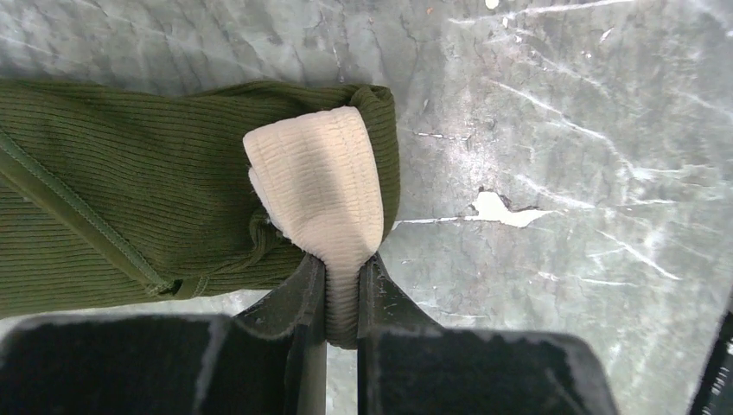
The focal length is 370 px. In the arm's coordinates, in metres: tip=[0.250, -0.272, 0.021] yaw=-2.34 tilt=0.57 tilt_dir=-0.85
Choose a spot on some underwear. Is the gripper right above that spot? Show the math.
Underwear: pixel (130, 173)
Where the gripper would land: (350, 241)
Offset right in the picture ≈ -0.077 m
Offset up in the picture ≈ 0.034 m
Picture right, in the arm's axes = (cos(yaw), sin(yaw)) = (cos(-2.34), sin(-2.34)) = (-0.696, -0.718)
Picture up, in the arm's axes = (-sin(yaw), cos(yaw)) = (0.718, -0.696)
Move = offset right · picture right + offset up · picture up = -0.077 · (-0.696, -0.718) + 0.034 · (0.718, -0.696) = (0.078, 0.032) m
New position = tip + move = (0.250, -0.272) + (0.078, 0.032) = (0.328, -0.240) m
Length of the move = √(0.078² + 0.032²) = 0.084 m
Lined up (within 0.02 m)? 0.084 ≥ 0.02, so no
